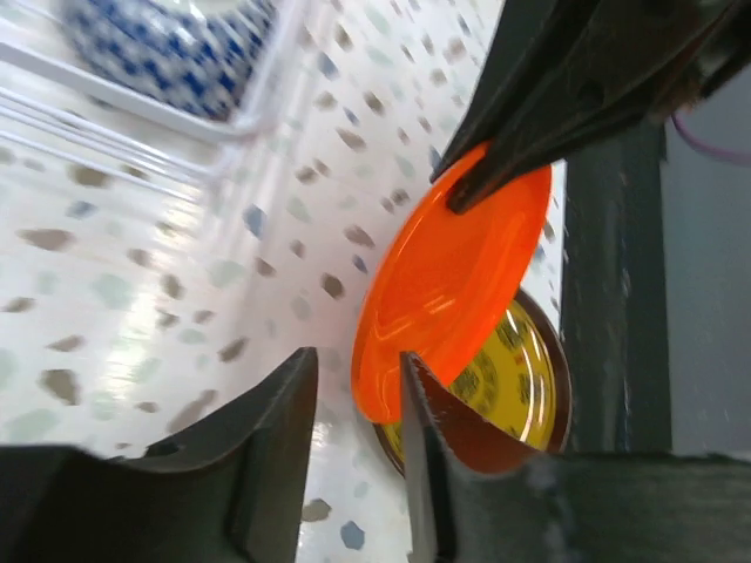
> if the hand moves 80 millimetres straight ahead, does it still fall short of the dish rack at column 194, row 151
yes
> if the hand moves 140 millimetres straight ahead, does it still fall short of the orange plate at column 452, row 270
no
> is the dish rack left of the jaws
yes
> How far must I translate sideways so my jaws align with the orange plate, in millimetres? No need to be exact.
right 40 millimetres
